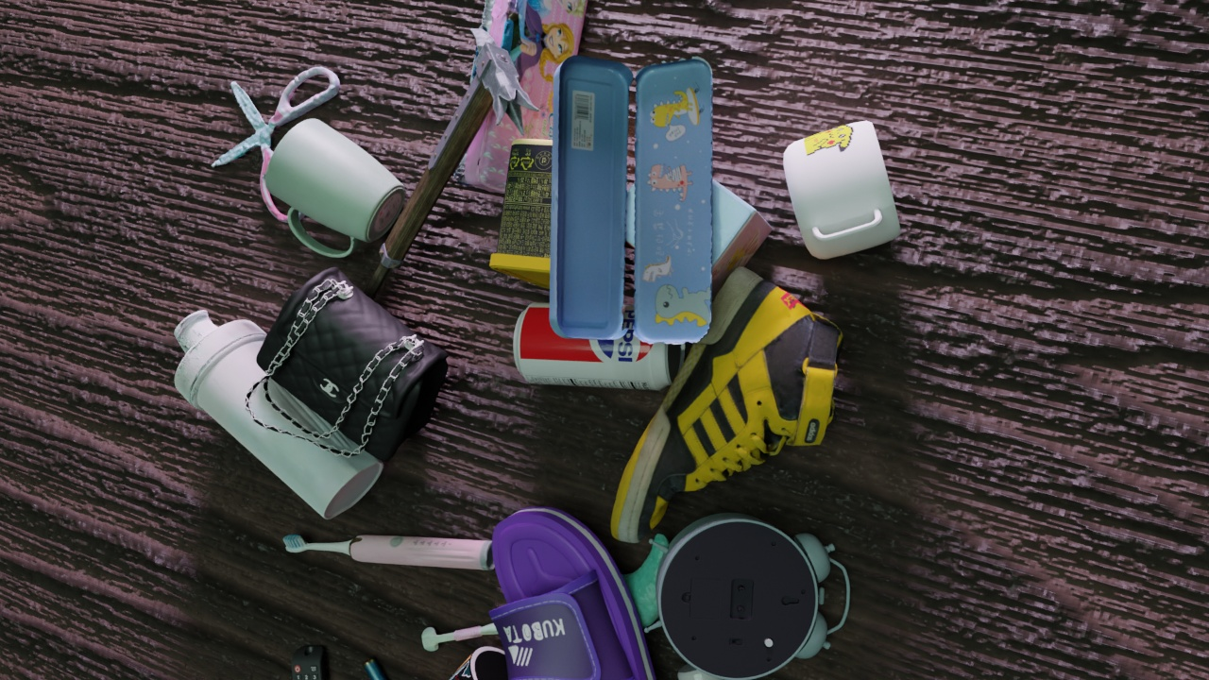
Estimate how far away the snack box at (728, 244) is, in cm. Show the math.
Edges: (627, 185), (753, 254)
Physical size across the view ≈ 11.4 cm
Size in the image = √((753 − 627)² + (254 − 185)²) = 144 px
Focal length ≈ 870 px
Distance = focal length × physical size / size in the image = 870 × 11.4 / 144 = 68.9 cm
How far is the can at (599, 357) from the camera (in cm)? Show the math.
Edges: (513, 332), (672, 381)
Physical size across the view ≈ 13.9 cm
Size in the image = √((672 − 513)² + (381 − 332)²) = 166 px
Distance = focal length × physical size / size in the image = 870 × 13.9 / 166 = 72.8 cm
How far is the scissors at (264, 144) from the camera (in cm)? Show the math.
Edges: (330, 69), (272, 215)
Physical size across the view ≈ 15.8 cm
Size in the image = √((330 − 272)² + (215 − 69)²) = 157 px
Distance = focal length × physical size / size in the image = 870 × 15.8 / 157 = 87.6 cm
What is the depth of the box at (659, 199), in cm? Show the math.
Edges: (617, 63), (616, 339)
Physical size across the view ≈ 20.3 cm
Size in the image = √((617 − 616)² + (339 − 63)²) = 276 px
Distance = focal length × physical size / size in the image = 870 × 20.3 / 276 = 64.0 cm
